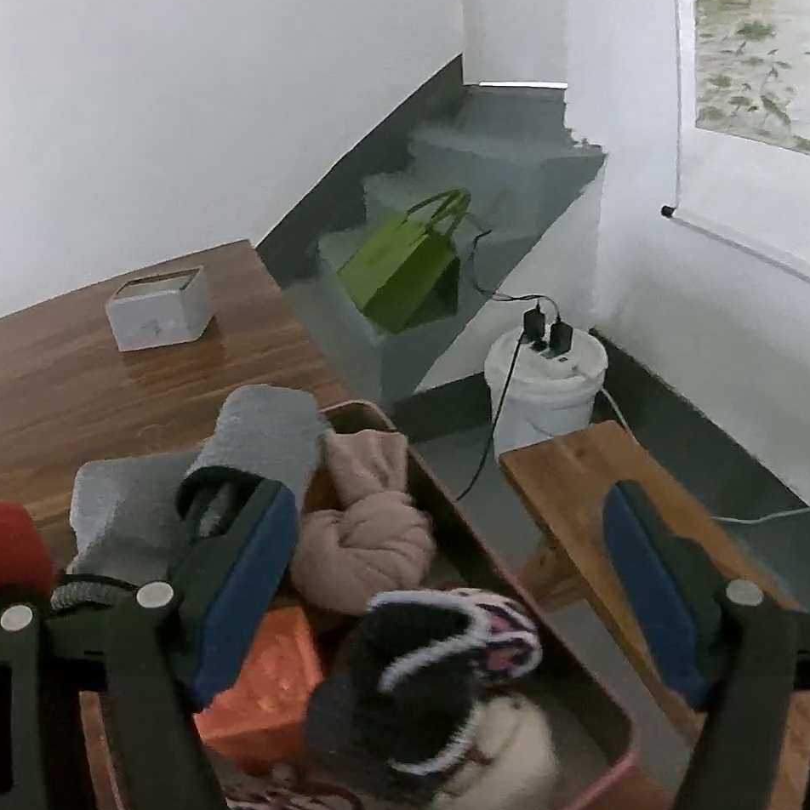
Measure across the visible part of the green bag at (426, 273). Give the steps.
True size ≈ 29.9 cm
Edges: (393, 218), (450, 314)
Size in pixels = √((450 − 393)² + (314 − 218)²) = 112 px
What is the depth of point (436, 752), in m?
0.111
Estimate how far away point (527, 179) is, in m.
1.292
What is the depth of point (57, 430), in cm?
38.5
